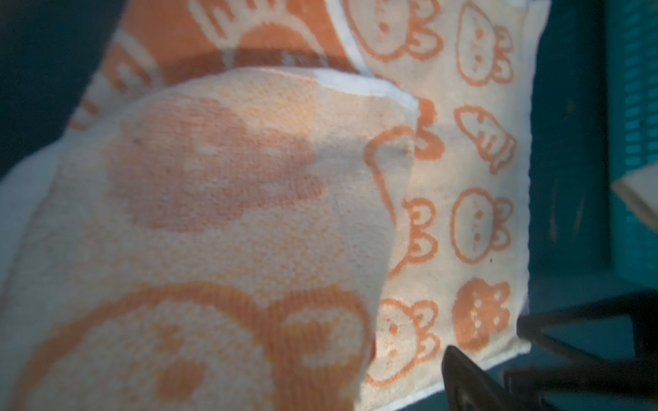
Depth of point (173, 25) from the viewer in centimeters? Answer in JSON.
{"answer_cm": 8.9}
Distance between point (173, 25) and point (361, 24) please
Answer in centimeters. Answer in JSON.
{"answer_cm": 8.4}
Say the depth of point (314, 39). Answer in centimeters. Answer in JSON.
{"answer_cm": 10.8}
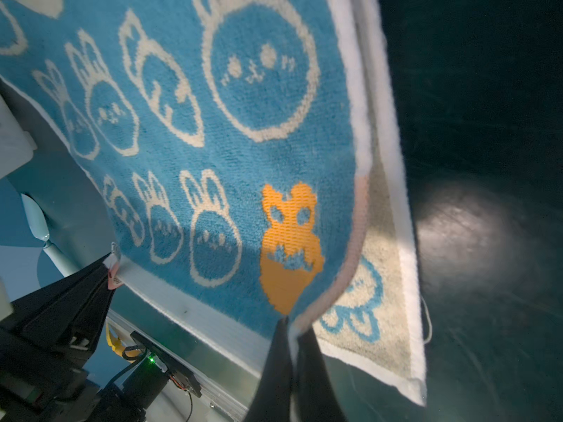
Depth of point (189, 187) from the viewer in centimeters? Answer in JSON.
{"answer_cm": 13.7}
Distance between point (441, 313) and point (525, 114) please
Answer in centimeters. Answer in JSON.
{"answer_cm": 7.9}
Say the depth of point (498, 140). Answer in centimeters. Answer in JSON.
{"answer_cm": 6.4}
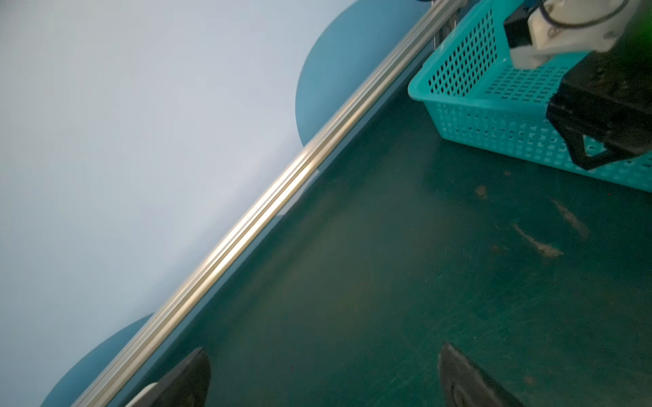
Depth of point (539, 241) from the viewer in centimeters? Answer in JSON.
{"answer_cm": 26.4}
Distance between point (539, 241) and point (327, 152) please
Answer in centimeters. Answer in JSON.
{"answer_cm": 31.9}
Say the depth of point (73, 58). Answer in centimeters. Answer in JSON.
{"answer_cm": 23.1}
